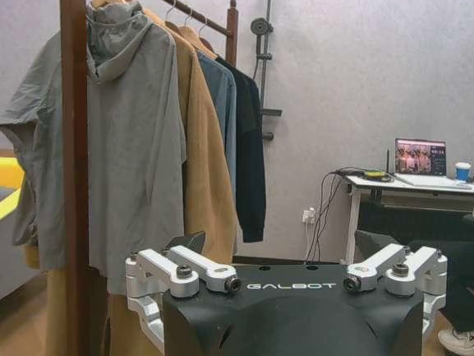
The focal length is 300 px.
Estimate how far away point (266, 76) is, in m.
2.010
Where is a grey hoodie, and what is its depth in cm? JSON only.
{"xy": [135, 131], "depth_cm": 67.8}
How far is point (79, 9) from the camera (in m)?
0.653
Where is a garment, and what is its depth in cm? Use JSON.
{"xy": [250, 201], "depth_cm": 113.3}
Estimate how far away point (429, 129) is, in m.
2.046
